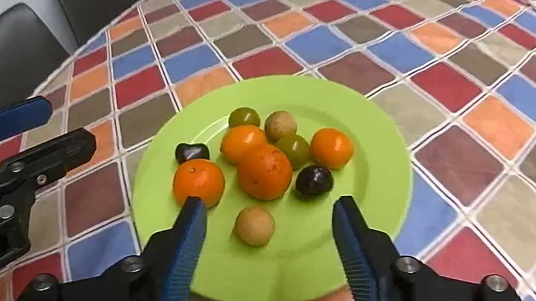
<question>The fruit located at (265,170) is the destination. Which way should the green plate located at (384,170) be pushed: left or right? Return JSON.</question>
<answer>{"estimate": "left"}</answer>
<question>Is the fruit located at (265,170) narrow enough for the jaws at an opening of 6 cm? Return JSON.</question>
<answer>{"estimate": true}</answer>
